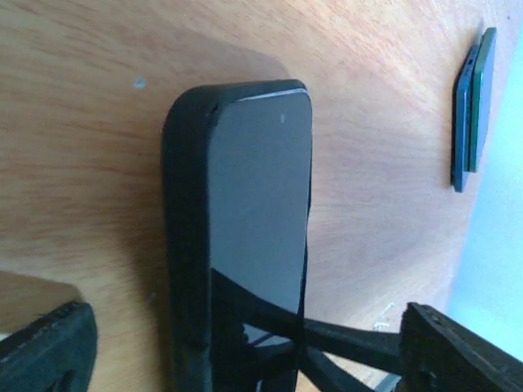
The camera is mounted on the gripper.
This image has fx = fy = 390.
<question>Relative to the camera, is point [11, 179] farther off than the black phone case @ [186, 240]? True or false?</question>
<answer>False</answer>
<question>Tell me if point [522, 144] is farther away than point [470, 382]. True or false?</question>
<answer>True</answer>
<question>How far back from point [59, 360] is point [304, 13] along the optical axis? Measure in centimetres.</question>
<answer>6.7</answer>
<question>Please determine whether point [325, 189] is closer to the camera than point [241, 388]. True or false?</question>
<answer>False</answer>
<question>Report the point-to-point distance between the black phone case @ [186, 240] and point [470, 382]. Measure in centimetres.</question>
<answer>6.7</answer>
